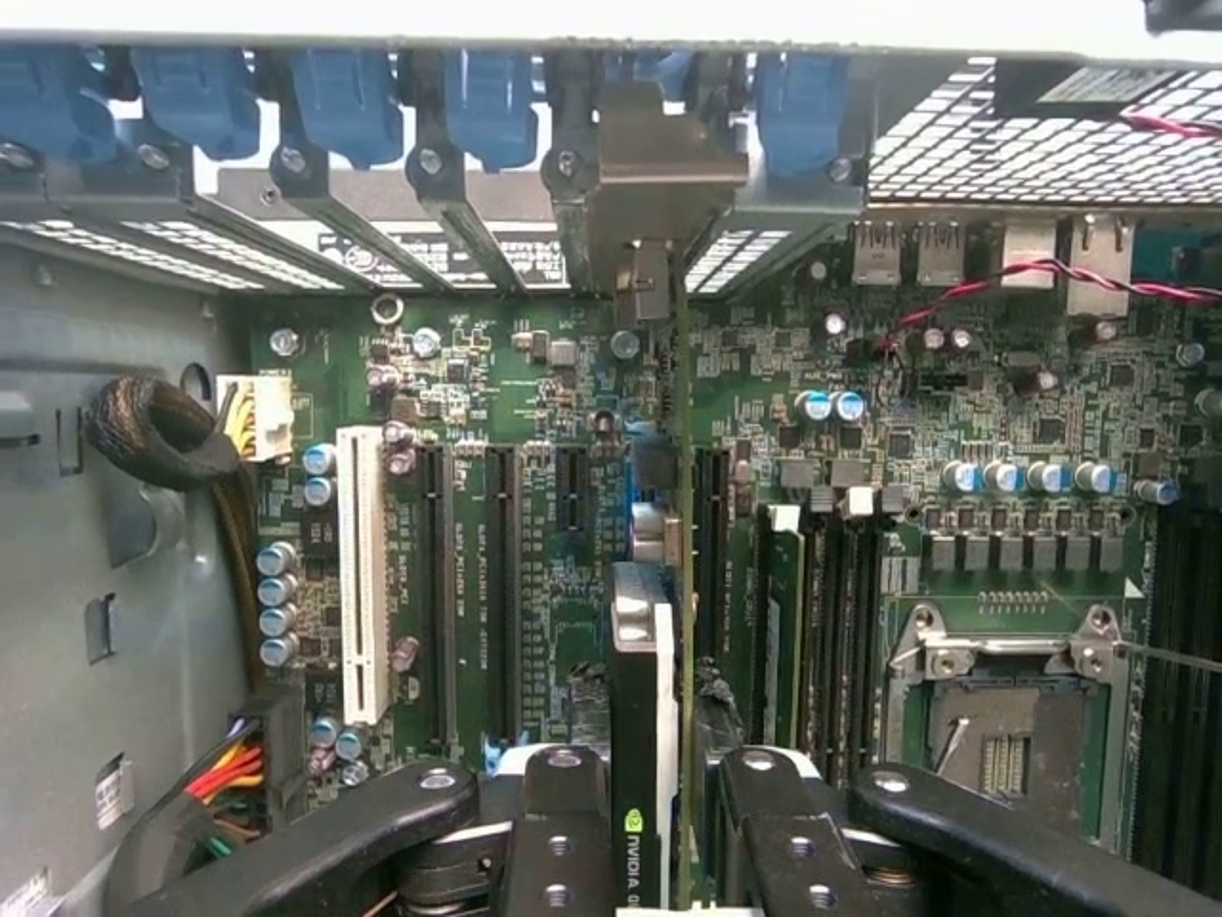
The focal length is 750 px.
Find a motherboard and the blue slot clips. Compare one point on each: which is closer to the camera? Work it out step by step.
Motherboard: at (575, 480), depth ≈ 21.7 cm
Blue slot clips: at (346, 98), depth ≈ 9.7 cm
Comparison: 9.7 < 21.7
Answer: blue slot clips
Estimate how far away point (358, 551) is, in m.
0.217
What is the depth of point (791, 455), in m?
0.226
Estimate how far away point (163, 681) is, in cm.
19.1
